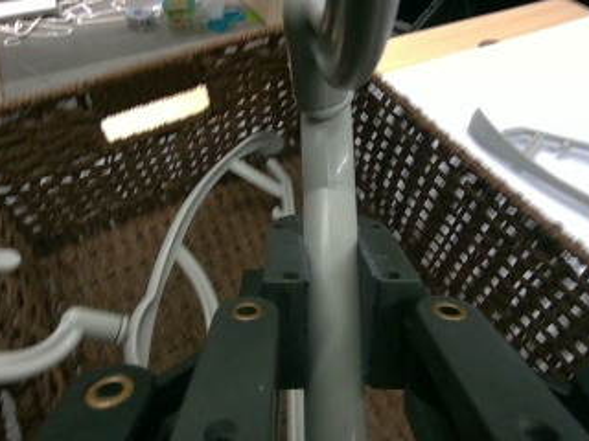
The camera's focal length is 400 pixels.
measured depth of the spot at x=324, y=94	10.2 cm.
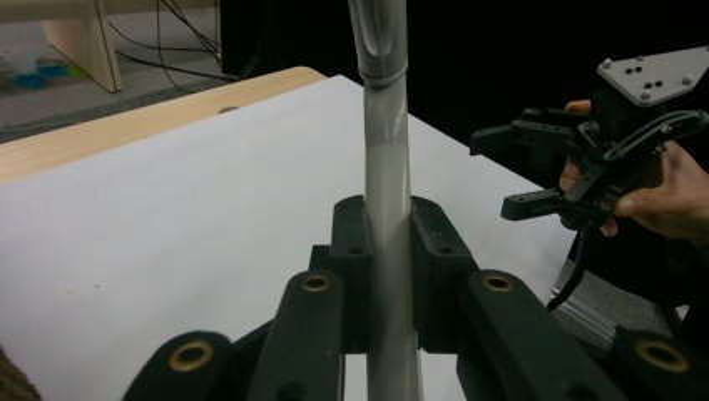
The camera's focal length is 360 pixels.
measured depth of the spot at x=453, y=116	107.9 cm.
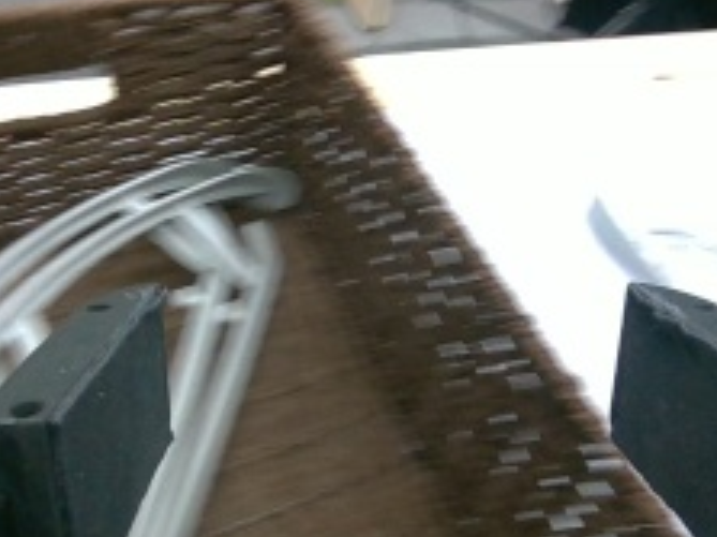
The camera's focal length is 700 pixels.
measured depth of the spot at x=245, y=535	26.2 cm.
